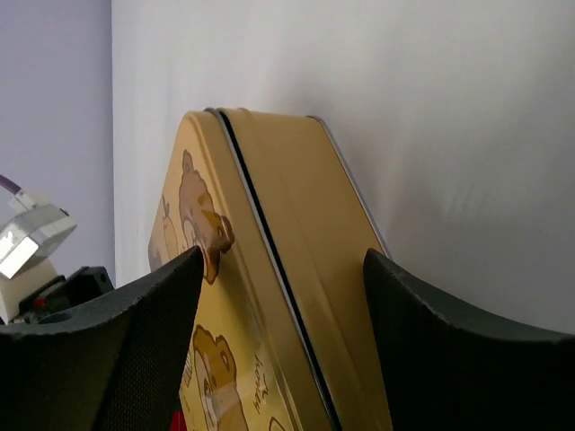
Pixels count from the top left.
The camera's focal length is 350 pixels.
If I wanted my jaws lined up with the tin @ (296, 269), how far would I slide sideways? 0.6 centimeters right
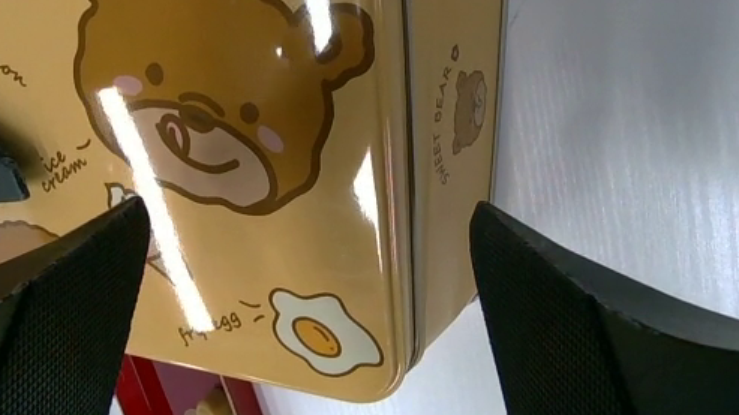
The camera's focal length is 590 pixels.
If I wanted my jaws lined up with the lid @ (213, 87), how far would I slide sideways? 2.4 centimeters left
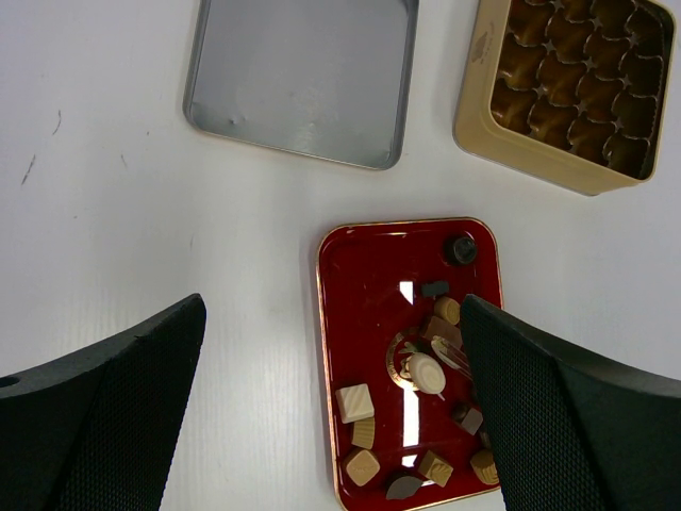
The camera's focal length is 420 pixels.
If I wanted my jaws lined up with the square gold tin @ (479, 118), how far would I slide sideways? 12.2 centimeters right
